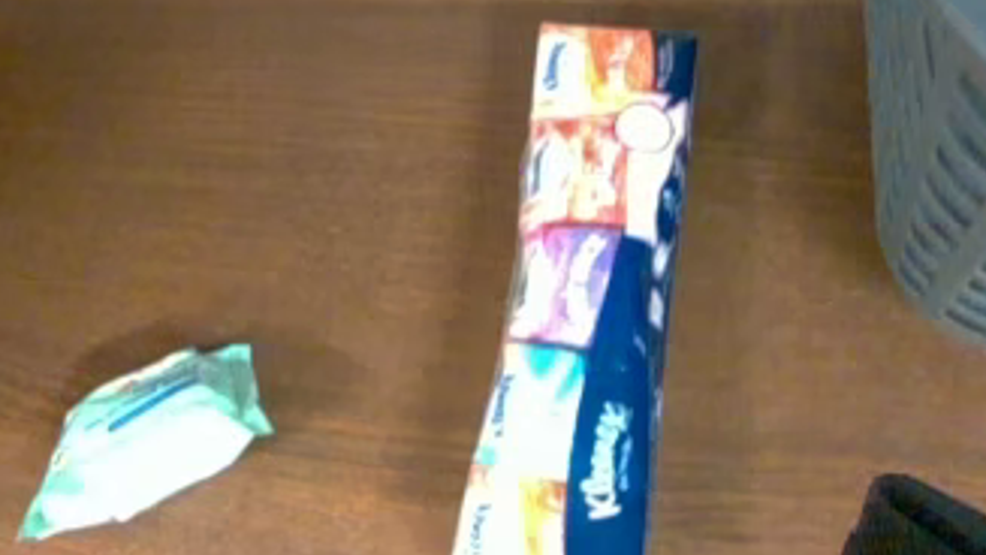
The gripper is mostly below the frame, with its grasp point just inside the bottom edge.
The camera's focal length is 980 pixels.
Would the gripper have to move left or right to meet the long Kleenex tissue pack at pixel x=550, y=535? Right
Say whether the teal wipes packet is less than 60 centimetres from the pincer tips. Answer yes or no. Yes
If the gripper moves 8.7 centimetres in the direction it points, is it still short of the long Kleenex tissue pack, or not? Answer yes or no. Yes
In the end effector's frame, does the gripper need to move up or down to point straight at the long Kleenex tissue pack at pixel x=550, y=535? Down
